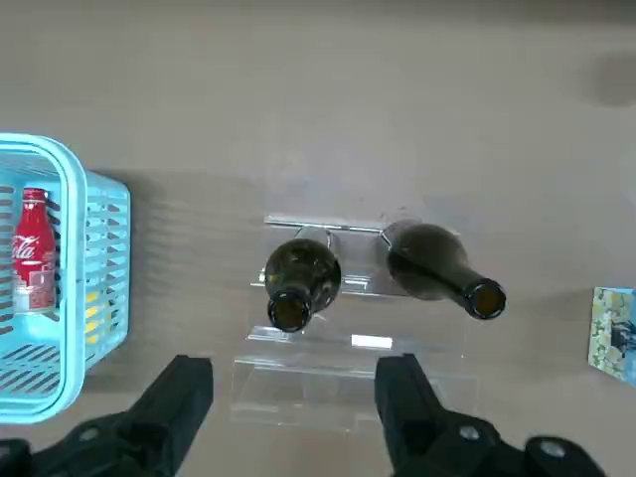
Measured from the camera, the closer of the surface at (65, 279) and the surface at (157, 100) is the surface at (65, 279).
From the lens, the surface at (12, 189) is about 574 millimeters away.
From where the picture was taken, the surface at (405, 200) is about 577 millimeters away.
The camera's distance to the surface at (4, 327) comes out to 566 millimeters.
The surface at (130, 331) appears at a camera distance of 602 millimeters.
The surface at (198, 220) has a depth from the camera of 588 millimeters.
